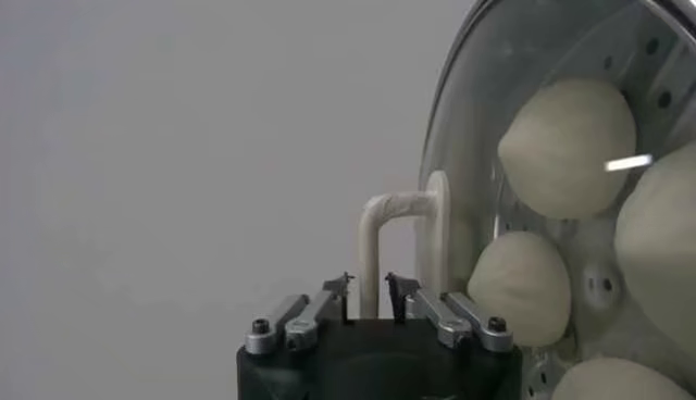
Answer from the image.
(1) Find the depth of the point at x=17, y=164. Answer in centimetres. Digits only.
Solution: 46.4
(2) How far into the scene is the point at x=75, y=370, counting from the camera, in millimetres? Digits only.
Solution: 441
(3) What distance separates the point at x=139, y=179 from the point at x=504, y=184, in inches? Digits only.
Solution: 18.1
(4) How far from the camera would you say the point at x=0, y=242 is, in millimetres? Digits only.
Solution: 451
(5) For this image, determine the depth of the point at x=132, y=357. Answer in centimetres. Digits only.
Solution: 45.3
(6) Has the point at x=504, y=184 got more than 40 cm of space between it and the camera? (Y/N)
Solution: N
